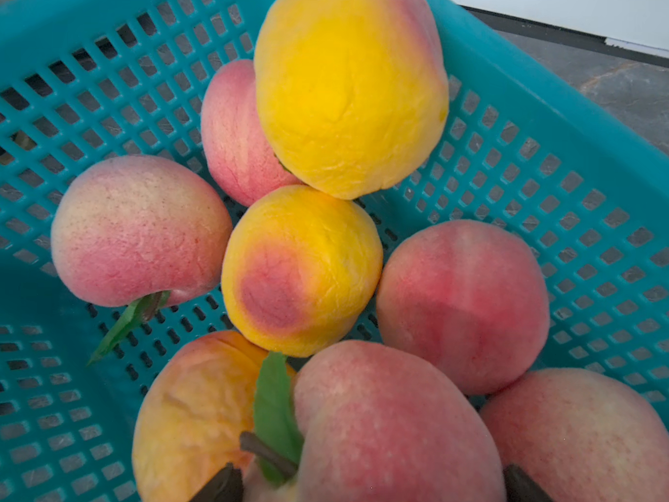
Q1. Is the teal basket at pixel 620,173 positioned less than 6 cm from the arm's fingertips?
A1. No.

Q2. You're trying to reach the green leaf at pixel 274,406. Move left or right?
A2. Left.

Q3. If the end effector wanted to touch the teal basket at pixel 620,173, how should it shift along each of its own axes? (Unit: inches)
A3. Right 3.6 in; up 2.4 in; forward 2.3 in.

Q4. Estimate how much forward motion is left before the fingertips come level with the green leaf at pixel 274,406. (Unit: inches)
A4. 0.2 in.

